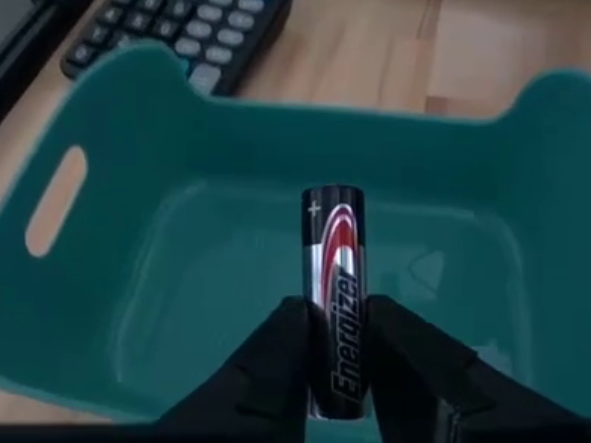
1. Kindly provide the distance between the calculator at (178, 17) and the teal bin at (100, 338).
A) 9.5 cm
B) 20.1 cm
B)
2. Which is the more faraway one, the battery at (333, 285) or the calculator at (178, 17)?
A) the calculator
B) the battery
A)
3. What's the distance from my viewpoint to the point at (359, 371)?
A) 19.6 cm
B) 9.5 cm
B)
4. Given the point at (453, 401) and the teal bin at (100, 338), return the one closer to the camera.
A) the point at (453, 401)
B) the teal bin at (100, 338)
A)
